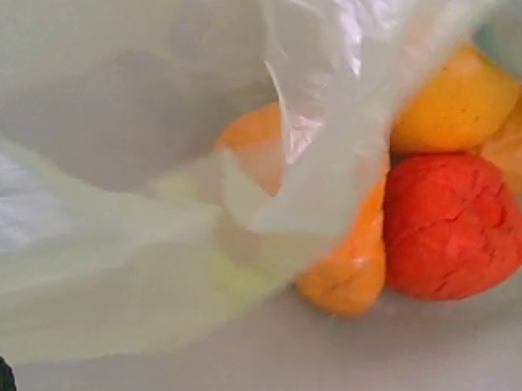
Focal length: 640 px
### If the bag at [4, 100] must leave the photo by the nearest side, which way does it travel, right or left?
Left.

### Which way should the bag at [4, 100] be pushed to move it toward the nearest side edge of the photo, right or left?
Left.

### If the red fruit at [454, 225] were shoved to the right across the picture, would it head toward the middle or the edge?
The edge.

